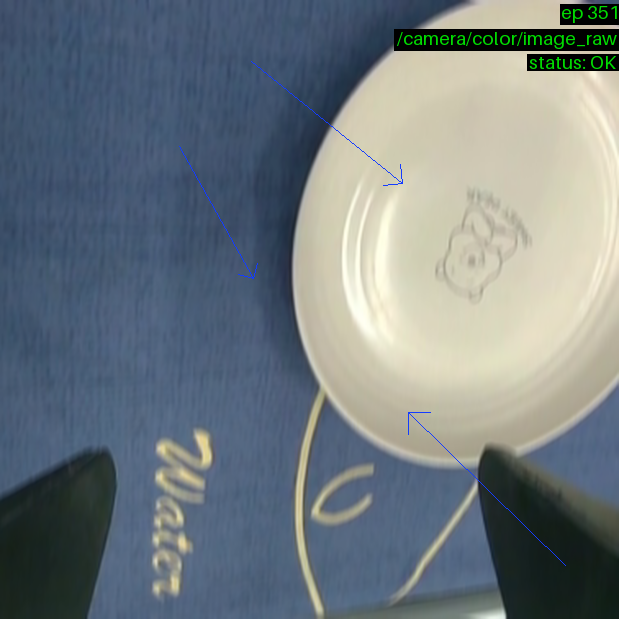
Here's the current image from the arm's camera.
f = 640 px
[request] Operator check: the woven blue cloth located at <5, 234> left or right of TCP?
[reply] left
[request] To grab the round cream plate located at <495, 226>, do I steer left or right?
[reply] right
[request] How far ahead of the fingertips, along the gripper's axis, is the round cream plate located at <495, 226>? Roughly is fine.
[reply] 162 mm
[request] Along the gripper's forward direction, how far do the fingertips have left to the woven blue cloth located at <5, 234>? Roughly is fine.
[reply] 107 mm
